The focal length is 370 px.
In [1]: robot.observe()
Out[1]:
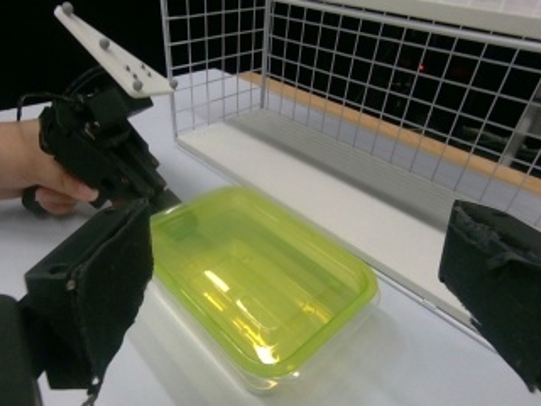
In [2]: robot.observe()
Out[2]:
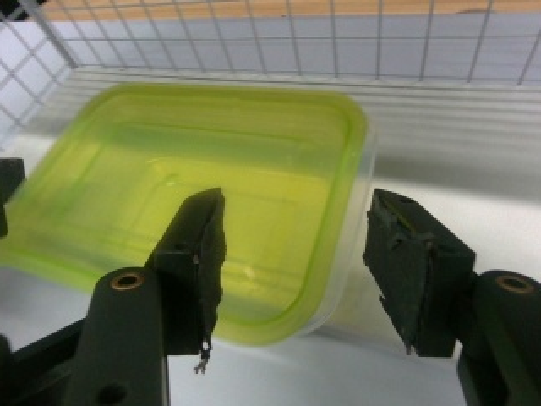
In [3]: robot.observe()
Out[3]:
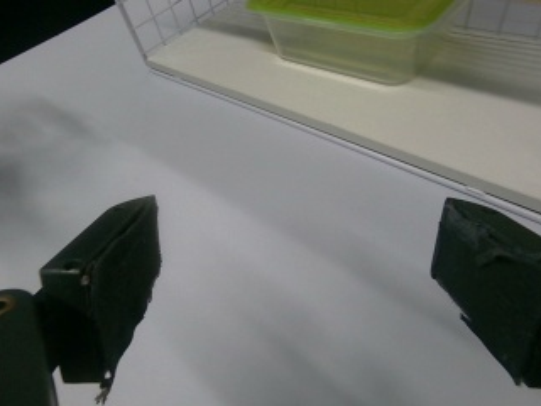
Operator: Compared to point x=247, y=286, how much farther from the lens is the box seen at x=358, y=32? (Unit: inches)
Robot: 1.7
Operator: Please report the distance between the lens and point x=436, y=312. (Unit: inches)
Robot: 7.1
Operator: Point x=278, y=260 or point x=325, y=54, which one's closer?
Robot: point x=278, y=260
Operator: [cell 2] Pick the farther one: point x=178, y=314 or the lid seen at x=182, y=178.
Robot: lid seen at x=182, y=178
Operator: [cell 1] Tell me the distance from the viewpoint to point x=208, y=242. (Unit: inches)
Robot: 11.7
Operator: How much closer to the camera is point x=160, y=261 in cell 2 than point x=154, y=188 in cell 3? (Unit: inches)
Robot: 7.7
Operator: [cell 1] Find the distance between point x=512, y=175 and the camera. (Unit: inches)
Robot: 17.5
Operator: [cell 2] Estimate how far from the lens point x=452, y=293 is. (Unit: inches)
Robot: 3.0
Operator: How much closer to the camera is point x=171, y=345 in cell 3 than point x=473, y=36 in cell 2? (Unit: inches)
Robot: 2.2
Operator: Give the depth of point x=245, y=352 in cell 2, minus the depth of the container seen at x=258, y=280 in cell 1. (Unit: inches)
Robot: -4.7
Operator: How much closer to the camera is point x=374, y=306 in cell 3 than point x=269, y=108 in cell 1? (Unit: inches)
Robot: 15.0
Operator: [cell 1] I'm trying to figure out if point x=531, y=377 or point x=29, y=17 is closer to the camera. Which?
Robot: point x=531, y=377
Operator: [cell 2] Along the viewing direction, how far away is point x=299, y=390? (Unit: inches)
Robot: 6.2
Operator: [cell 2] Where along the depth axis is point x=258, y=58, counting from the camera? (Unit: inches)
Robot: 10.9
